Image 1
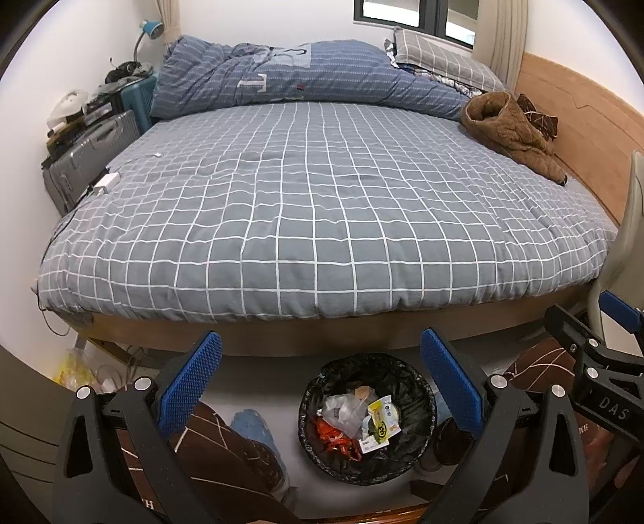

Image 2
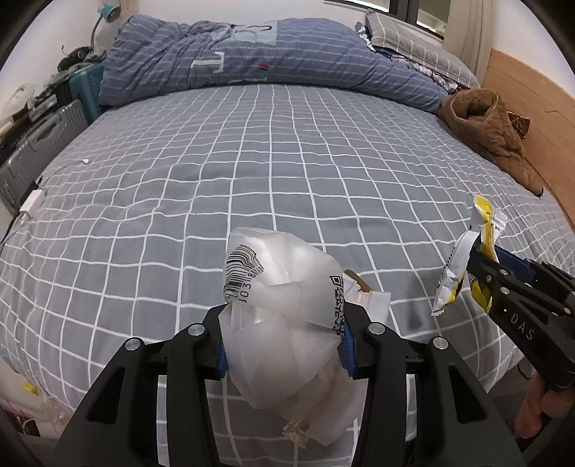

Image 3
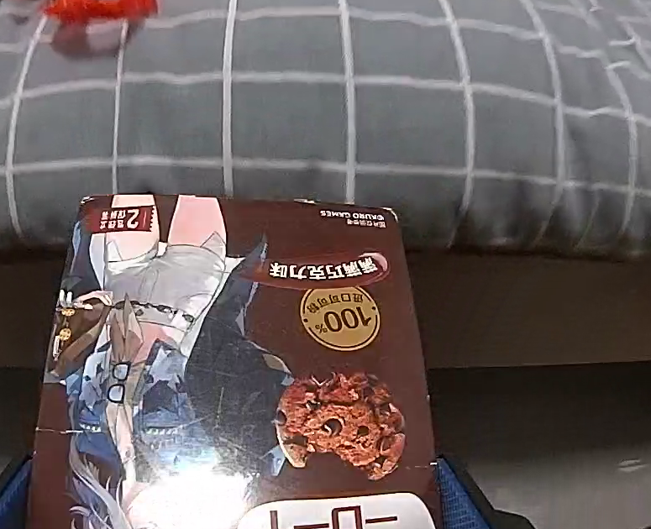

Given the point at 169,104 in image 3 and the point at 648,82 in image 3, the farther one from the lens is the point at 648,82 in image 3.
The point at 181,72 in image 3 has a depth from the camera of 6.6 inches.
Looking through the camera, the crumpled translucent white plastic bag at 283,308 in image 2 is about 3.0 inches away.
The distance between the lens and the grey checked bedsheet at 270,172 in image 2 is 11.6 inches.
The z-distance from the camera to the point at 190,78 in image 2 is 24.1 inches.
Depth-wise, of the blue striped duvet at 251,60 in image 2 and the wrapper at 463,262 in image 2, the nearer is the wrapper.
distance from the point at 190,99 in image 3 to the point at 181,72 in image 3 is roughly 0.4 inches
